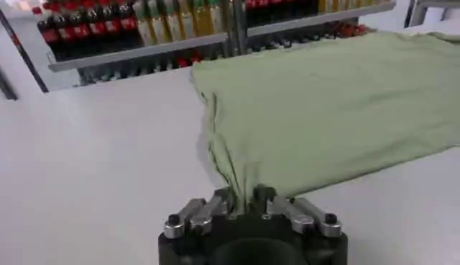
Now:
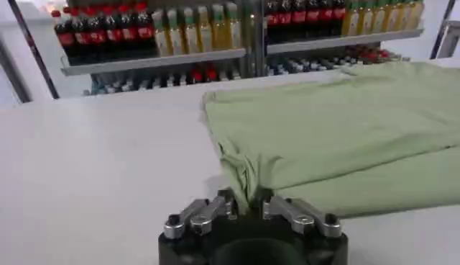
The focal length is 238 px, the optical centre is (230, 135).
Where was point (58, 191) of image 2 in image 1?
[71, 160]
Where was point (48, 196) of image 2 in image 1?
[64, 164]
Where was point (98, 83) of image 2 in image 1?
[86, 77]
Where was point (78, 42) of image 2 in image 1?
[62, 38]
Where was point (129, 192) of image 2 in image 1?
[129, 155]
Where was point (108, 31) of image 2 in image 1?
[91, 24]
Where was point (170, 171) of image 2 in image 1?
[161, 137]
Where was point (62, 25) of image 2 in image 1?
[45, 22]
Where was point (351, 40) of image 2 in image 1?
[328, 17]
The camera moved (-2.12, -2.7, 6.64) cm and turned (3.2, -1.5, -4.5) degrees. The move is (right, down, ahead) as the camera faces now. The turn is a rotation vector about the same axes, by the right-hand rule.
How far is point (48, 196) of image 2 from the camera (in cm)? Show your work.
Same point in image 1: (64, 164)
Lens distortion: small
With the camera's turn undone = (64, 164) rotated by (-3.2, 1.5, 4.5) degrees = (70, 164)
Shift in y = 164 − 196 = -32 px
Pixels from centre = 164 − 135 = 29 px
Depth = (focal length × move down − pixels from centre × move ahead) ÷ shift = (238 × (-2.7) − 29 × 6.64) ÷ (-32) = (-642.6 − 192.56) ÷ (-32) = -835.16 ÷ (-32) = 26.1 cm
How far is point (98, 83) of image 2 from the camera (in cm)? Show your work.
Same point in image 1: (86, 77)
Lens distortion: small
With the camera's turn undone = (86, 77) rotated by (-3.2, 1.5, 4.5) degrees = (100, 81)
Shift in x = 100 − 98 = 2 px, too small to triangulate
Depth by eye ≈ 135.2 cm
